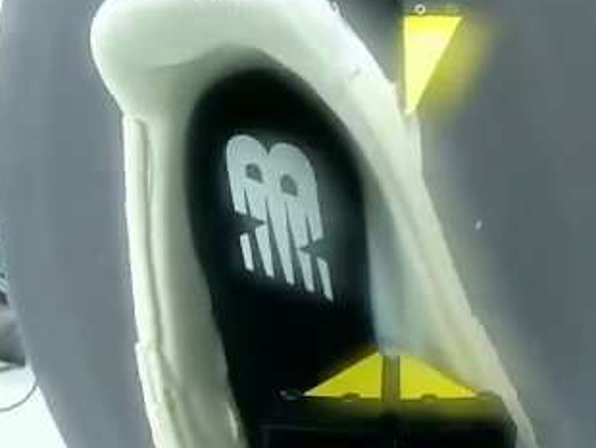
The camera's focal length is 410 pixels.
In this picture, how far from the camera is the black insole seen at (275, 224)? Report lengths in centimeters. about 14 centimeters
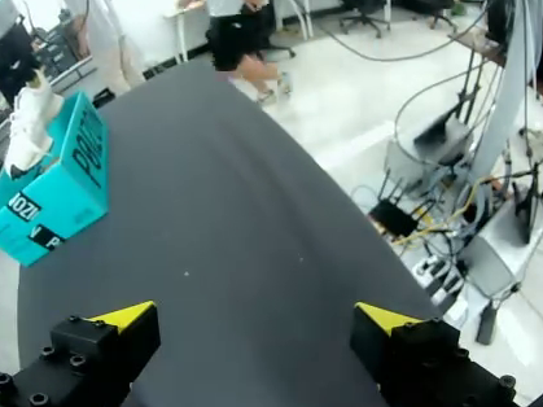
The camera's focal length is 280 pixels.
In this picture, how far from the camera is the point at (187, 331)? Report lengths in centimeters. about 32 centimeters
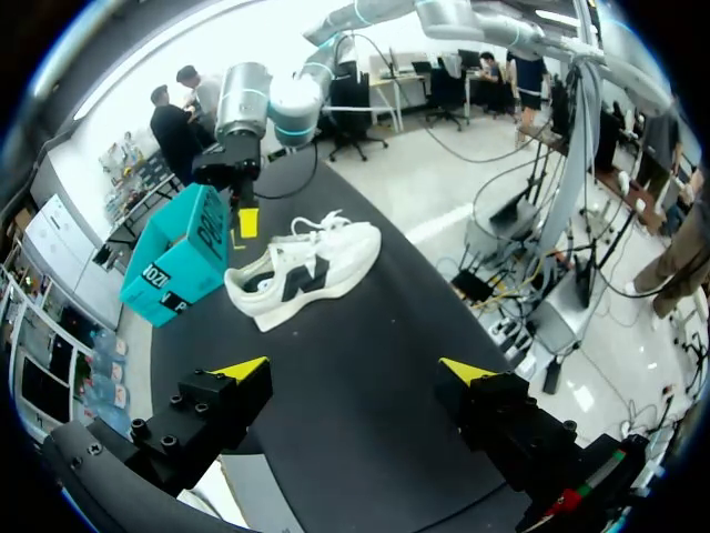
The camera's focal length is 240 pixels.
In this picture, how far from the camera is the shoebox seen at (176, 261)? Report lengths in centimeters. about 39 centimeters
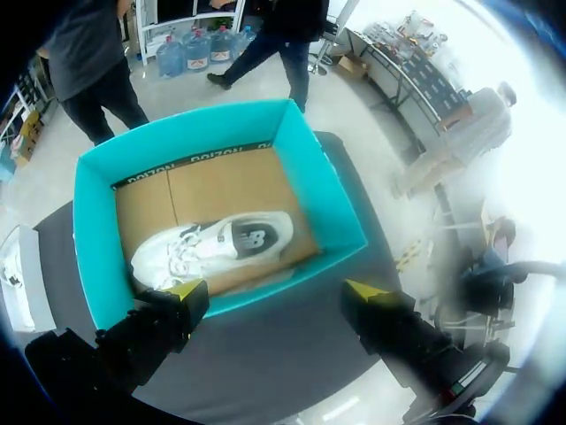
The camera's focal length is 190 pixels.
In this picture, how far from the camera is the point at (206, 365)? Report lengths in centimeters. about 27 centimeters
